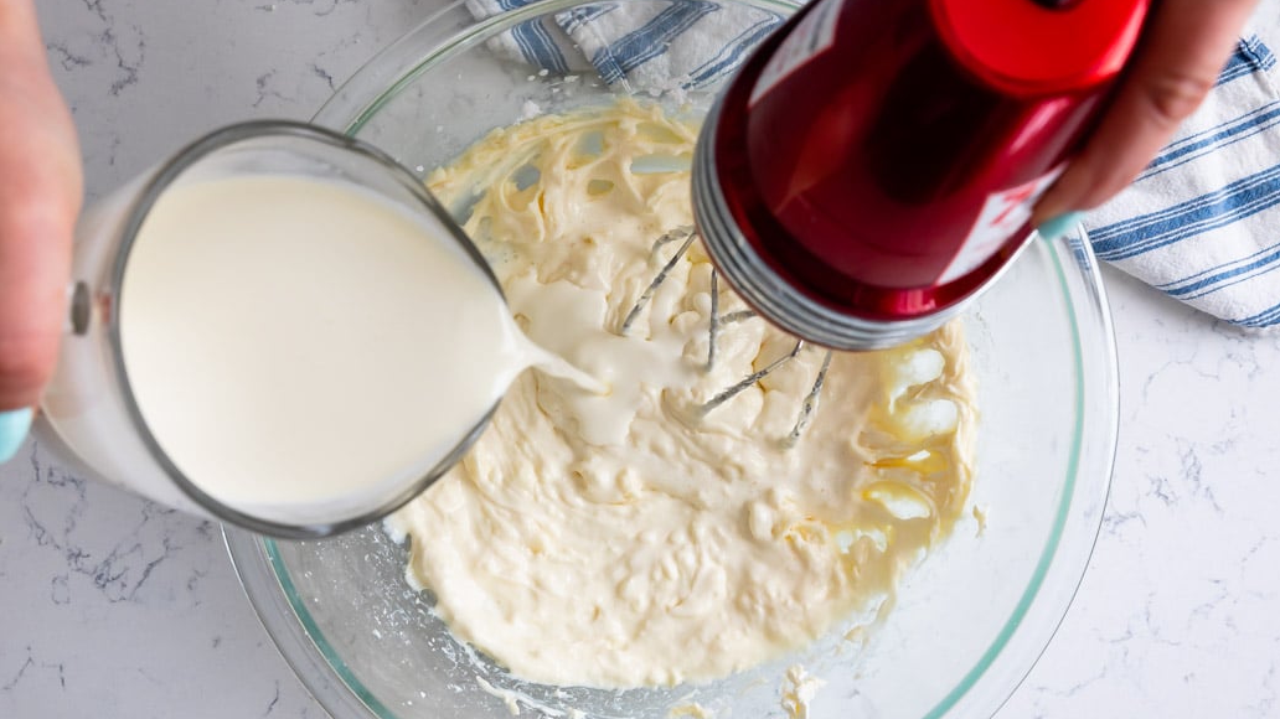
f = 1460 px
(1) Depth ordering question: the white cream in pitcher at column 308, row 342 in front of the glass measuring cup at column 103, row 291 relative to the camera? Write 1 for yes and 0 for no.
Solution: 0
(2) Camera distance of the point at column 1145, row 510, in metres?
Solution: Roughly 0.542 metres.
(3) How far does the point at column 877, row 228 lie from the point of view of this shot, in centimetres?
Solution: 34.5 centimetres from the camera.
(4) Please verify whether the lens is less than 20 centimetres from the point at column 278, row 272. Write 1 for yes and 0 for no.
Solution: 0
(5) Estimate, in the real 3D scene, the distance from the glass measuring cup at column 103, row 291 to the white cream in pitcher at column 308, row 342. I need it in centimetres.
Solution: 6.3 centimetres or so.
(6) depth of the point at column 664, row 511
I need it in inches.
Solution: I'd estimate 20.3 inches.
